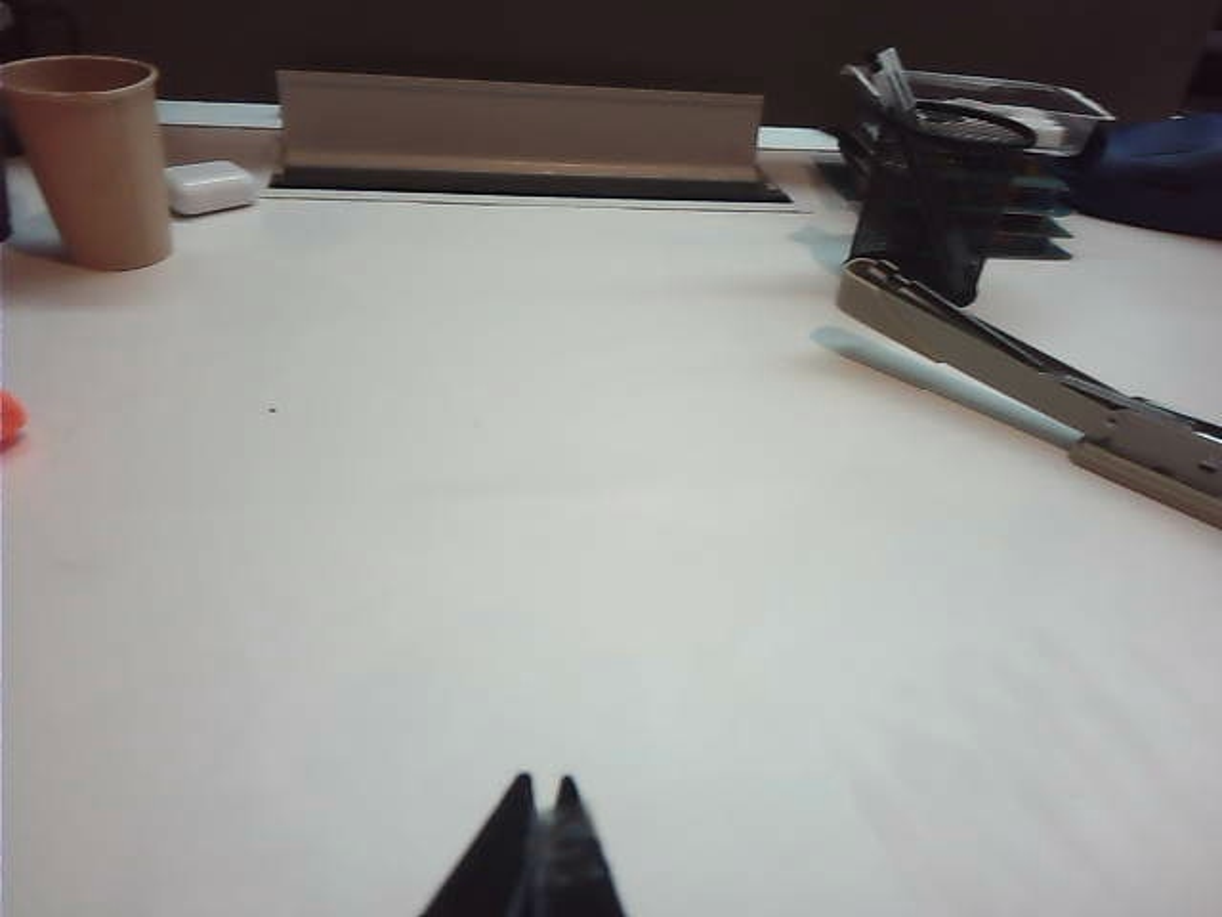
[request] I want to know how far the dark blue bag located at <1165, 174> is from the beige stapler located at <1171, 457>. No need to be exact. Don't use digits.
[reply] four hundred two millimetres
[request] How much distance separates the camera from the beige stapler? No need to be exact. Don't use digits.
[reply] three hundred seventy-two millimetres
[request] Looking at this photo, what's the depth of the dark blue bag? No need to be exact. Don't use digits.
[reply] six hundred sixty-two millimetres
